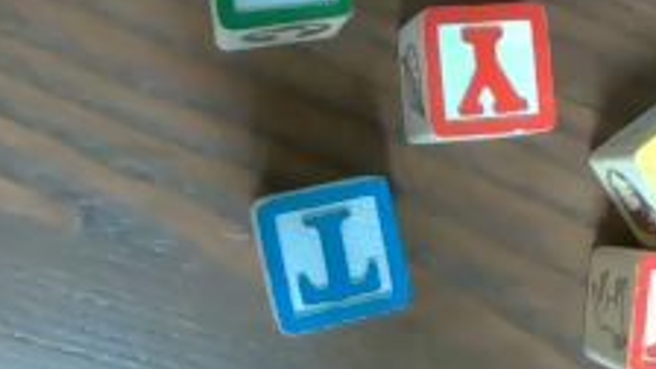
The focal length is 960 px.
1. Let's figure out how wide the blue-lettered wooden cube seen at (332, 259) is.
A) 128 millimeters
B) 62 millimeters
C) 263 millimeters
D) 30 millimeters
D
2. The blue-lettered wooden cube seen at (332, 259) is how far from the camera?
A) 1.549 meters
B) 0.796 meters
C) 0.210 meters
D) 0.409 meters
C
